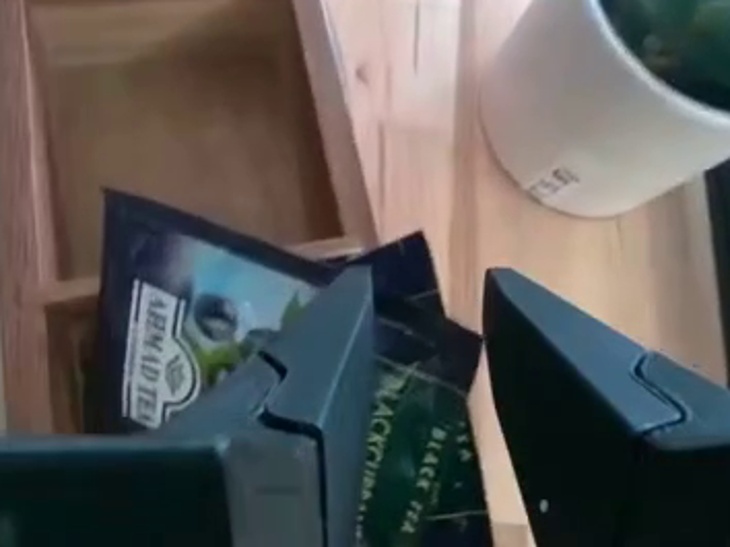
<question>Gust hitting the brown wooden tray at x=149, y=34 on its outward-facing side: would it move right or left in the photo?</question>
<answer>Right.</answer>
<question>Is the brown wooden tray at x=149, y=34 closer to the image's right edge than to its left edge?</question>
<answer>No.</answer>
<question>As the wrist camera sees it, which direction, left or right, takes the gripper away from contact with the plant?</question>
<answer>Left.</answer>
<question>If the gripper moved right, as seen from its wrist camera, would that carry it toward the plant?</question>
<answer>Yes.</answer>
